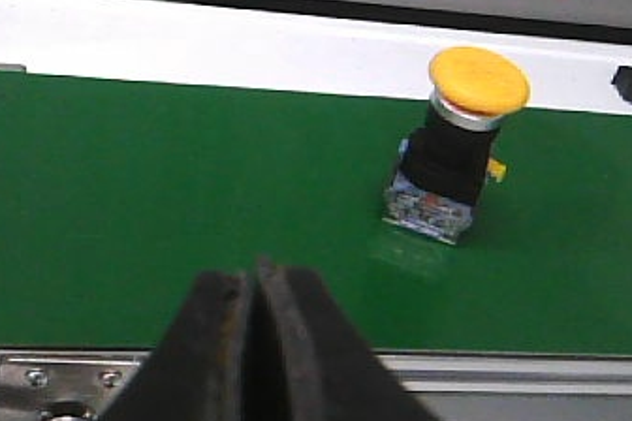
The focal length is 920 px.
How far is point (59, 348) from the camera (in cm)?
30.9
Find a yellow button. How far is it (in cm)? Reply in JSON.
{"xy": [474, 79], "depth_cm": 34.5}
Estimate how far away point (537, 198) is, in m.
0.41
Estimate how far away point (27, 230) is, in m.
0.35
